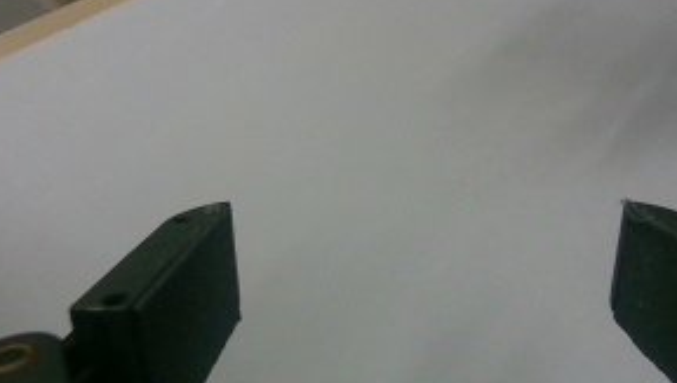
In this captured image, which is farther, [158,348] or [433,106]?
[433,106]

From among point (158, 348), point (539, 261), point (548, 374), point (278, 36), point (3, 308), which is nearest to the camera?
point (158, 348)

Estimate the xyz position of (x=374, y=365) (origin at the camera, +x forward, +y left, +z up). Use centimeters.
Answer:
(19.2, -1.4, -6.6)

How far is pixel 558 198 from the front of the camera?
0.236 meters

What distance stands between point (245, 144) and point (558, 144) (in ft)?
0.564

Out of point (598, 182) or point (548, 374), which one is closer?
point (548, 374)

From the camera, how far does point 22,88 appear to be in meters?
0.364

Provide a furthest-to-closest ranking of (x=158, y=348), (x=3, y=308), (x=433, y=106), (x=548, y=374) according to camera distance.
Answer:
(x=433, y=106), (x=3, y=308), (x=548, y=374), (x=158, y=348)

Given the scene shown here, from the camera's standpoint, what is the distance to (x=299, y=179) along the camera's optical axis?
26.8cm

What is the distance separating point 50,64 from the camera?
0.382 m

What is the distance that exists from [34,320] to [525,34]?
32.8cm

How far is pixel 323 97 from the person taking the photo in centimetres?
31.7

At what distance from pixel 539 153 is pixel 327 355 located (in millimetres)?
151

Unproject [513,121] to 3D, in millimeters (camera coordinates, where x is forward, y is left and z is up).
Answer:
(280, -99, 40)

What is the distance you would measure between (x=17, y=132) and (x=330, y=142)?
19.6 centimetres

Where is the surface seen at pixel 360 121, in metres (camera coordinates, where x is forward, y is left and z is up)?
(0.296, -0.014, 0.041)

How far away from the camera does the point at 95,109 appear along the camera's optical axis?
33.6cm

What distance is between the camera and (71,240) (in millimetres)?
258

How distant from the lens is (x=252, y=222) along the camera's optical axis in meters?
0.252

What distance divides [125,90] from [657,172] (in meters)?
0.321

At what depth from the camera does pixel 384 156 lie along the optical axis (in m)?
0.272

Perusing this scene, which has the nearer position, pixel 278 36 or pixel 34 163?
pixel 34 163

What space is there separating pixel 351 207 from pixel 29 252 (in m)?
0.156
